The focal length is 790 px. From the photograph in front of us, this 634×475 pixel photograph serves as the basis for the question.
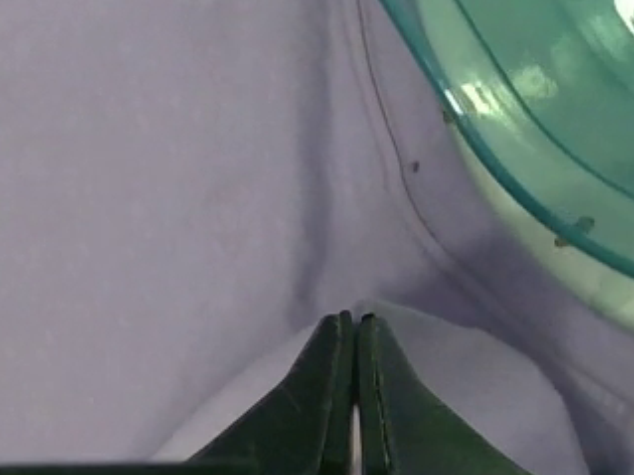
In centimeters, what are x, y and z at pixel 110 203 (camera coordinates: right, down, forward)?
(-7.9, -1.3, 30.6)

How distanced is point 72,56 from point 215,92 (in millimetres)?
63

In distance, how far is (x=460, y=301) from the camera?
25.7 cm

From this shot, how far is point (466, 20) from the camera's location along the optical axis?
0.517 ft

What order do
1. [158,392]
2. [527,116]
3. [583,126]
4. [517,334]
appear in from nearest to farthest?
1. [527,116]
2. [583,126]
3. [517,334]
4. [158,392]

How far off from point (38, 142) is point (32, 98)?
0.056 ft

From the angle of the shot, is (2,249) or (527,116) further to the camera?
(2,249)

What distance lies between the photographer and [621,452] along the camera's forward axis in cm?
24.5

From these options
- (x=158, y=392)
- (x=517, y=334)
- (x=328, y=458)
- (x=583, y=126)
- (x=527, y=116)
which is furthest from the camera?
(x=158, y=392)

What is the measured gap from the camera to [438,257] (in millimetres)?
256

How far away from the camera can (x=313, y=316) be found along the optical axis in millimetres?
281

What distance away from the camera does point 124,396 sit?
324 mm

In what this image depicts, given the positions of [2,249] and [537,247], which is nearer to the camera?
[537,247]

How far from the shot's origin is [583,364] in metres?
0.245

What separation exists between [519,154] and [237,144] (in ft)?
0.458

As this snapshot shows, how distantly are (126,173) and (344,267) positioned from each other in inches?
3.65

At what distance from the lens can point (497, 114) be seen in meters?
0.157

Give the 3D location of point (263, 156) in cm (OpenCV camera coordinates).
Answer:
(-1.8, -2.8, 27.4)

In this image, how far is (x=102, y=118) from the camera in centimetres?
29.8

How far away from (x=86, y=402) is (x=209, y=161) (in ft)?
0.403

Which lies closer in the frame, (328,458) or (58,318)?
(328,458)

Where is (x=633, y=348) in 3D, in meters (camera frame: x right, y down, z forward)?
(0.098, 0.035, 0.237)

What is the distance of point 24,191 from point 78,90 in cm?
5.1
